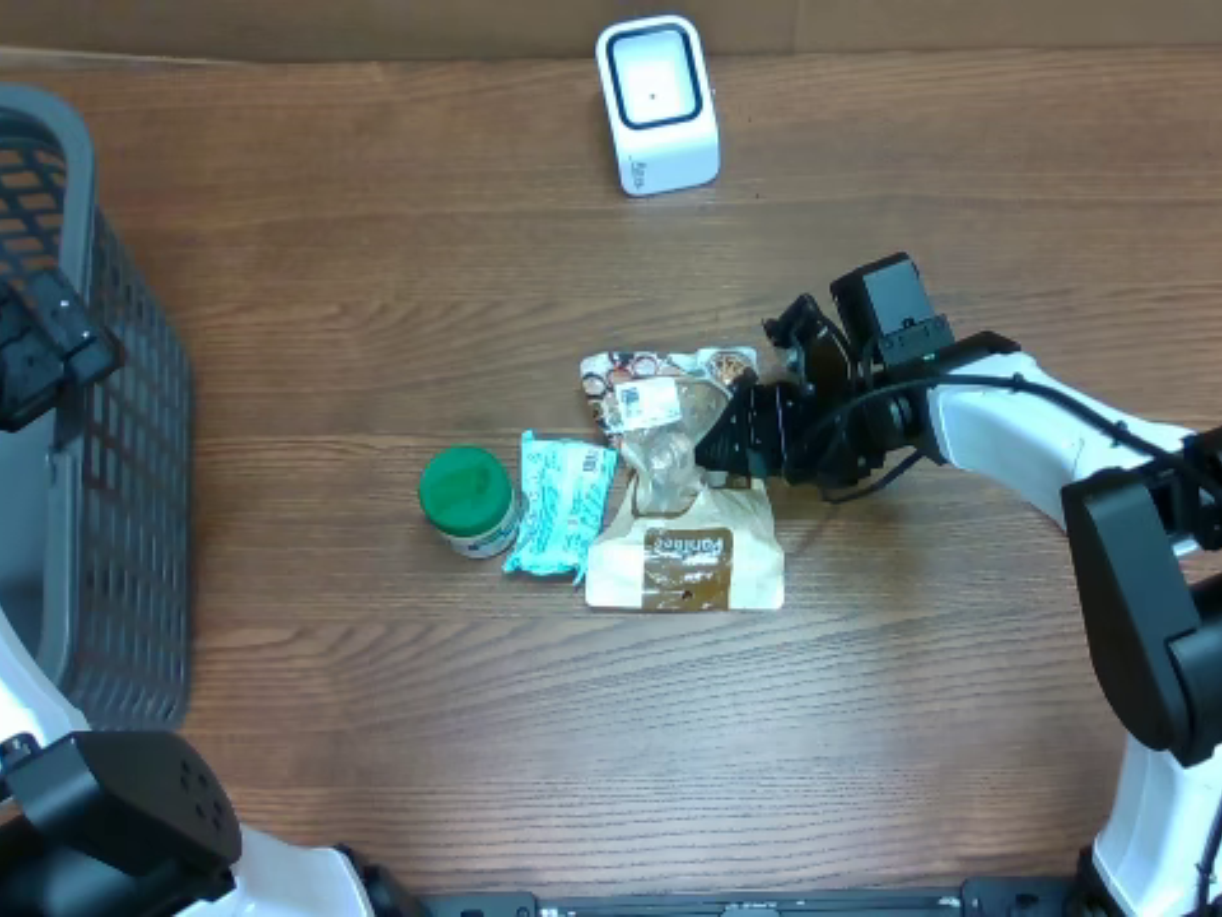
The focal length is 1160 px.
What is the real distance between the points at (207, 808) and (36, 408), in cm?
26.9
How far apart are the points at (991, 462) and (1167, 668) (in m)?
0.183
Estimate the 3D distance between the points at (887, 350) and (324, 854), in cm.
45.9
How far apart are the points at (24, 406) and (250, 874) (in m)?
0.272
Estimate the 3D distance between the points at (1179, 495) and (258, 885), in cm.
46.8
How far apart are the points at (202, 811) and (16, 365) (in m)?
0.282
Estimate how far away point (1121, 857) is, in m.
0.660
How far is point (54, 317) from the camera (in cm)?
63.0
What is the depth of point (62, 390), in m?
0.620
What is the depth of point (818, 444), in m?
0.832
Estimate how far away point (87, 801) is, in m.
0.395
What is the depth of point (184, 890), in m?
0.464
